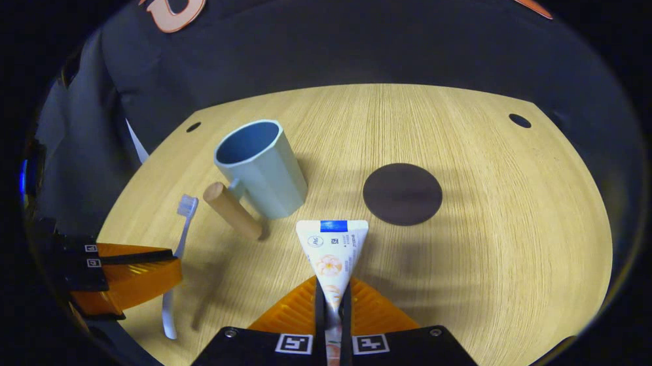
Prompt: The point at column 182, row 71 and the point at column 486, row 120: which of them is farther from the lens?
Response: It's the point at column 182, row 71.

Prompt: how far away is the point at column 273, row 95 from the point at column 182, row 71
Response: Approximately 283 mm.

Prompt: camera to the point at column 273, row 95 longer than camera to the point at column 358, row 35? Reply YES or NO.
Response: YES

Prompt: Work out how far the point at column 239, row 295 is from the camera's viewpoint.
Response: That's 169 mm.

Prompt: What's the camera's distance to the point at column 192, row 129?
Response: The depth is 498 mm.

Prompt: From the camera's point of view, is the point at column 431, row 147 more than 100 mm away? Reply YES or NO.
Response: YES

